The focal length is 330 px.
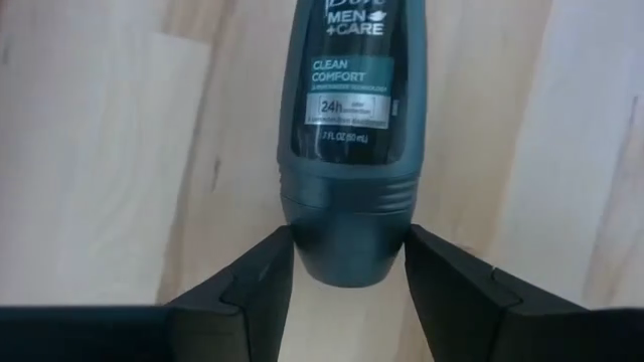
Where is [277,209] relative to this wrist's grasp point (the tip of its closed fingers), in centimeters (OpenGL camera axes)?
(-2.9, 0.9, -2.1)

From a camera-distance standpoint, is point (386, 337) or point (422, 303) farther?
point (386, 337)

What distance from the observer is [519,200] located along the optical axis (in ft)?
0.434

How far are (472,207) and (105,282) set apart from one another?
15.2 centimetres

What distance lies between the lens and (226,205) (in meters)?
0.130

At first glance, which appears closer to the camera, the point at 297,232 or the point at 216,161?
the point at 297,232

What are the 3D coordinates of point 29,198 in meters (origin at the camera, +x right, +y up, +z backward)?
(-0.117, -0.006, -0.129)

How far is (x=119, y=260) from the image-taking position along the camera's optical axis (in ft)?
0.428

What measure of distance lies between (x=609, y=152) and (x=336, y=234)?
12.3 centimetres

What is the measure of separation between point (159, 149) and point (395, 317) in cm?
11.7

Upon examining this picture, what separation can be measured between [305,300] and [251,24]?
0.367ft

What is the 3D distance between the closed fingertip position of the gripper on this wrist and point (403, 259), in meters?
0.034

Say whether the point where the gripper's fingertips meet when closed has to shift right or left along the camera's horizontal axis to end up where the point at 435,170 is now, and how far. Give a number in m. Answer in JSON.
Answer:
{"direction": "right", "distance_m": 0.035}

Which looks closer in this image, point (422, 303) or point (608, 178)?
point (422, 303)

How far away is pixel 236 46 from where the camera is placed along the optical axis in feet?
0.418

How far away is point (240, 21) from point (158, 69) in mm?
38

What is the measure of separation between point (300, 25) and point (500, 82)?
8.8 centimetres

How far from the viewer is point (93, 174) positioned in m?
0.129

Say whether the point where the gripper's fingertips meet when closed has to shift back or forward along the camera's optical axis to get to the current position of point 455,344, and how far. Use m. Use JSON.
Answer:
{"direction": "back", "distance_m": 0.036}

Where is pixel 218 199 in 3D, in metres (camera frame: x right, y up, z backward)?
(-0.042, -0.006, -0.130)

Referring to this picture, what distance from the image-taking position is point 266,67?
5.04 inches

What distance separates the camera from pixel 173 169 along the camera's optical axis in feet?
0.424

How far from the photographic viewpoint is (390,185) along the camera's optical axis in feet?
0.290

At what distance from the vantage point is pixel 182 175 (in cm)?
12.9

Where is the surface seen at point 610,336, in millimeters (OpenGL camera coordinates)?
(35, -19, -39)
